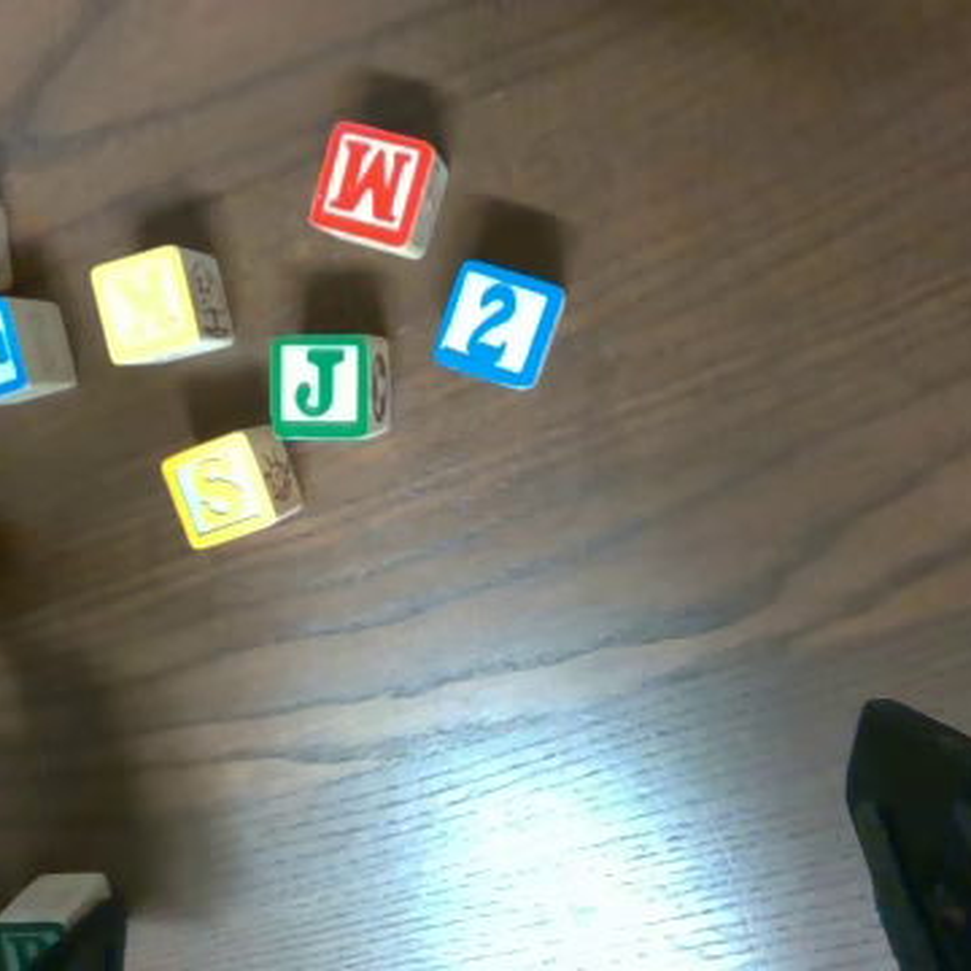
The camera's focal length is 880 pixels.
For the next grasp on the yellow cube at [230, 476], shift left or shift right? Left.
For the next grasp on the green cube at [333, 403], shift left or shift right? Left.
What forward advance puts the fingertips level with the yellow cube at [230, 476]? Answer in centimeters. 17.0 cm.
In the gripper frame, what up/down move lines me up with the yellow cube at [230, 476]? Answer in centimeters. Down by 3.8 cm.
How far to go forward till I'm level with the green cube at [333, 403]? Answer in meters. 0.170 m.
